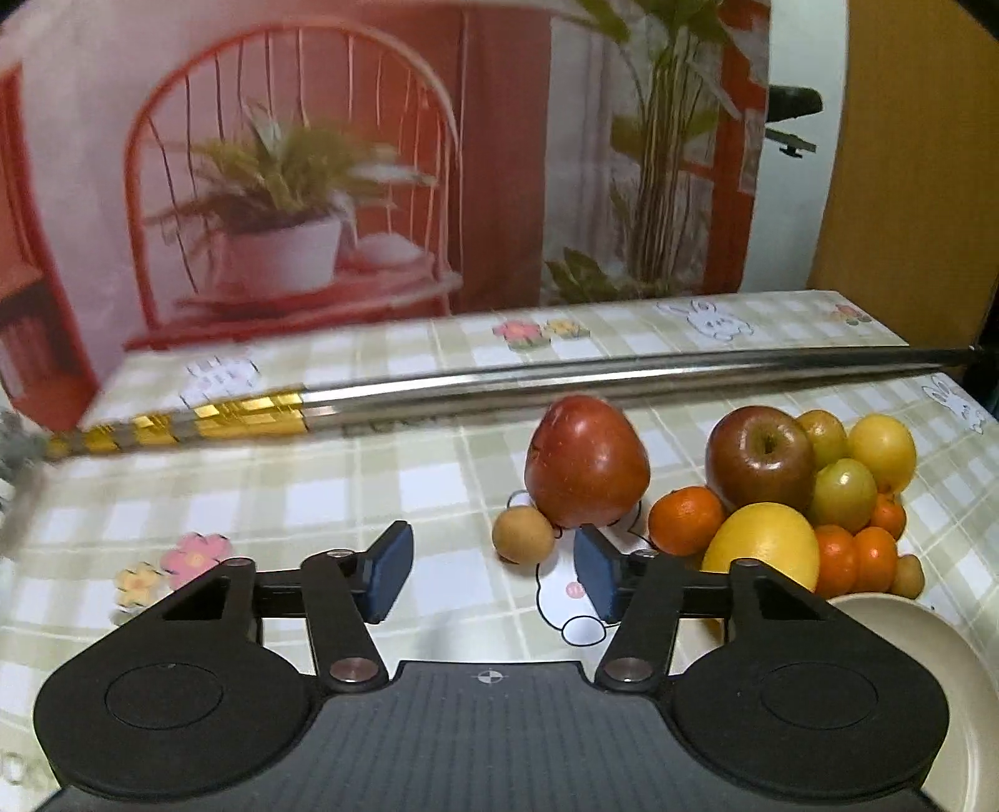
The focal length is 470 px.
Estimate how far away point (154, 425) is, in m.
0.253
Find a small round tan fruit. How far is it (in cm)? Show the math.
Pixel: (523, 536)
Edge pixels: (492, 528), (555, 543)
Size in pixels = sqrt((555 - 492)^2 + (543 - 528)^2) = 65 px
Physical size: about 2.9 cm
Distance = focal length * physical size / size in pixels = 470 * 2.9 / 65 = 21.0 cm
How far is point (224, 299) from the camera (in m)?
0.485
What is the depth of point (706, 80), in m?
0.459
